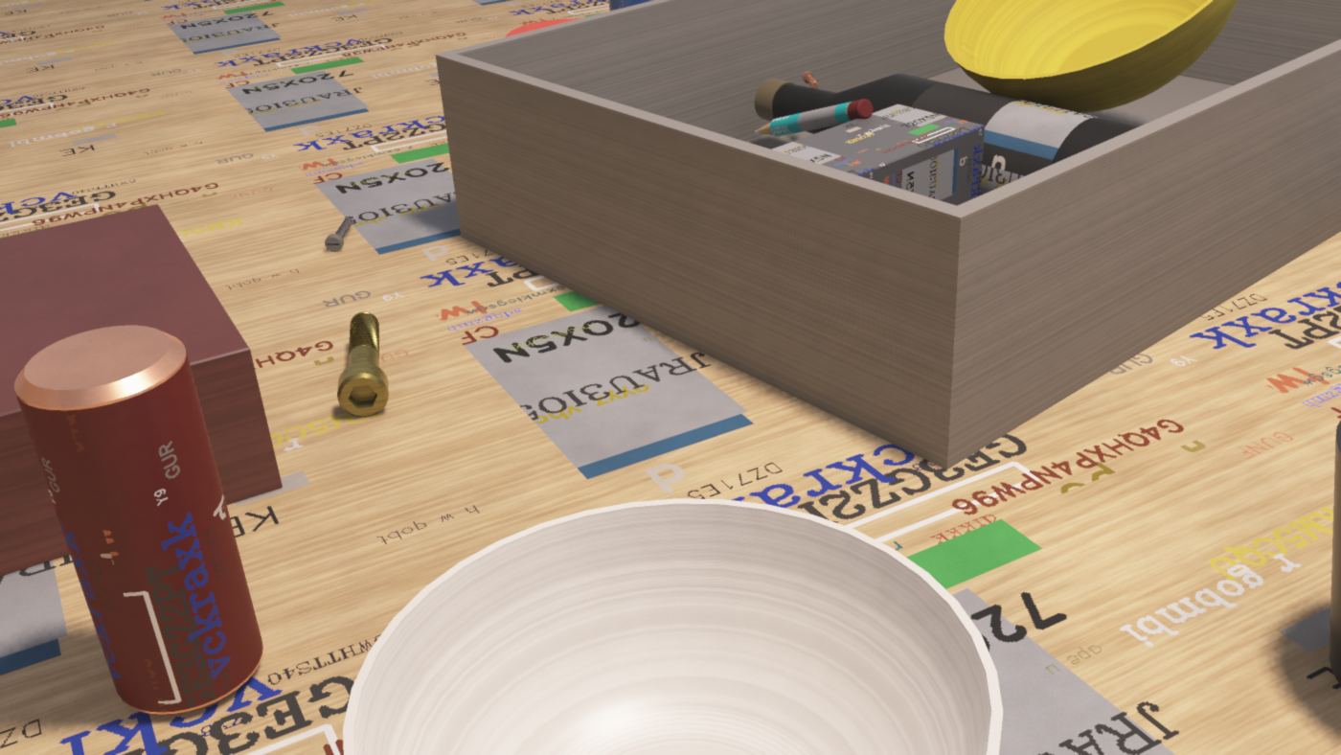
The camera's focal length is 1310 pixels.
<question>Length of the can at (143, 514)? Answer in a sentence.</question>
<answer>It measures roughly 13.9 cm.</answer>
